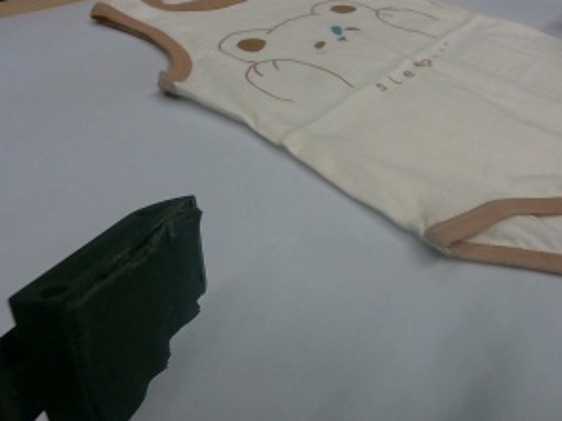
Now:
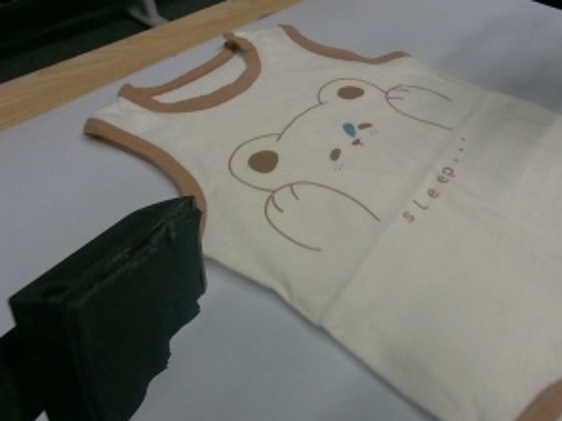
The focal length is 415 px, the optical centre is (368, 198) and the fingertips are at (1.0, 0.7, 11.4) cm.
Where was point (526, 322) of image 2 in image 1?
[484, 160]
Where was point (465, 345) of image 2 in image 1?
[419, 168]
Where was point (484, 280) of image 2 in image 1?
[448, 131]
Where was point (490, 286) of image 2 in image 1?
[453, 135]
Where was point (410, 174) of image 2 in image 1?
[389, 60]
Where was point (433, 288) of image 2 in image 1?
[395, 131]
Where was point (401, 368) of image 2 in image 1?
[351, 175]
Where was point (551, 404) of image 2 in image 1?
[497, 211]
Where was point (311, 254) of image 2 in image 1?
[283, 102]
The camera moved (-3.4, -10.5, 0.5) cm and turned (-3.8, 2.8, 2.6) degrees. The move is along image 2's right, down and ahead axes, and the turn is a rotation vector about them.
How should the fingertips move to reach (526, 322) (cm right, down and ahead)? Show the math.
In image 1: (484, 160)
Lens distortion: small
Corrected for the turn = (484, 160) rotated by (3.8, -2.8, -2.6) degrees = (461, 128)
Parallax in y = 128 - 322 = -194 px
Pixels from centre = 128 - 198 = -70 px
Depth = (focal length · move down - pixels from centre · move ahead) / parallax = (415 · (-10.5) - (-70) · 0.5) / (-194) = (-4357.5 - (-35)) / (-194) = -4322.5 / (-194) = 22.3 cm
Right of the camera = (x - centre x) · depth / focal length = (526 - 368) · 22.3 / 415 = 8.5 cm
Down from the camera = (y - centre y) · depth / focal length = (322 - 198) · 22.3 / 415 = 6.7 cm
From the fingertips = (right, down, depth) - fingertips = (8.5, 6.7, 22.3) - (1.0, 0.7, 11.4) = (7.5, 6.0, 10.9) cm
Between the fingers? no
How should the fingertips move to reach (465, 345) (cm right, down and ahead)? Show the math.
In image 1: (419, 168)
Lens distortion: small
Corrected for the turn = (419, 168) rotated by (3.8, -2.8, -2.6) degrees = (397, 139)
Parallax in y = 139 - 345 = -206 px
Pixels from centre = 139 - 198 = -59 px
Depth = (focal length · move down - pixels from centre · move ahead) / parallax = (415 · (-10.5) - (-59) · 0.5) / (-206) = (-4357.5 - (-29.5)) / (-206) = -4328 / (-206) = 21.0 cm
Right of the camera = (x - centre x) · depth / focal length = (465 - 368) · 21.0 / 415 = 4.9 cm
Down from the camera = (y - centre y) · depth / focal length = (345 - 198) · 21.0 / 415 = 7.4 cm
From the fingertips = (right, down, depth) - fingertips = (4.9, 7.4, 21.0) - (1.0, 0.7, 11.4) = (3.9, 6.7, 9.6) cm
Between the fingers? no
